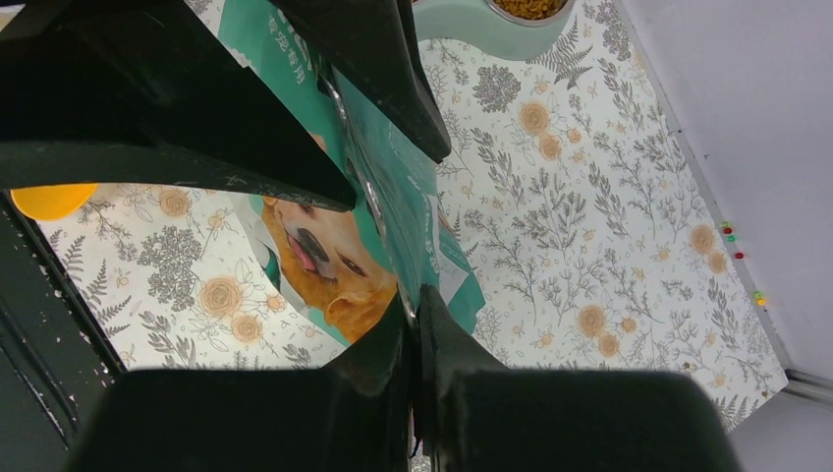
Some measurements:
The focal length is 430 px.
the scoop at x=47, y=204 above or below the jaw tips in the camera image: above
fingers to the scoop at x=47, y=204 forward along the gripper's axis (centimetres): 17.4
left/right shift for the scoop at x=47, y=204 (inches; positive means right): -12.6
